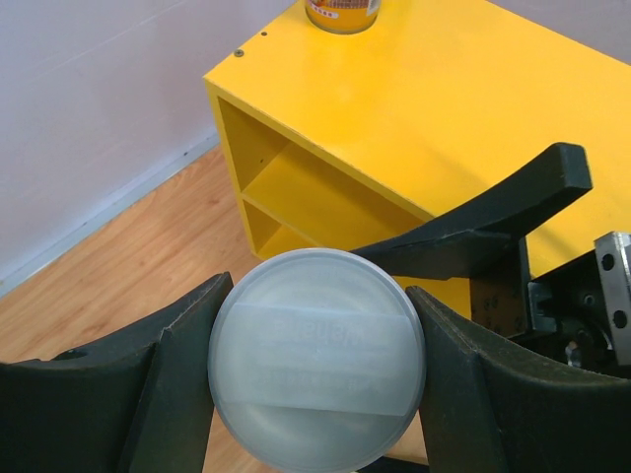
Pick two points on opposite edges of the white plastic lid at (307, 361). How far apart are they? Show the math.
Actual span ≈ 6.3 cm
Opposite edges: (209, 361), (424, 361)
Span in the image = 424 - 209 = 215 px
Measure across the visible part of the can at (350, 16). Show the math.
Actual span ≈ 5.7 cm
Opposite edges: (309, 16), (376, 16)
Span in the image = 376 - 309 = 67 px
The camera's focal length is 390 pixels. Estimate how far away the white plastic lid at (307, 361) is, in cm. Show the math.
Depth = focal length · actual span / span in the image = 390 · 6.3 / 215 = 11.4 cm
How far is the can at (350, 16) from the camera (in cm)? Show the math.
Depth = focal length · actual span / span in the image = 390 · 5.7 / 67 = 33.2 cm
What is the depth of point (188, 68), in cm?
58.3
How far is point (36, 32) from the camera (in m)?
0.407
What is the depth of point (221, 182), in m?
0.663
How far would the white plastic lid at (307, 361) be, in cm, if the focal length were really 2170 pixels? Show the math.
Depth = focal length · actual span / span in the image = 2170 · 6.3 / 215 = 63.6 cm
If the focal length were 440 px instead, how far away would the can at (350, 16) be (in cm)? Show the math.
Depth = focal length · actual span / span in the image = 440 · 5.7 / 67 = 37.4 cm
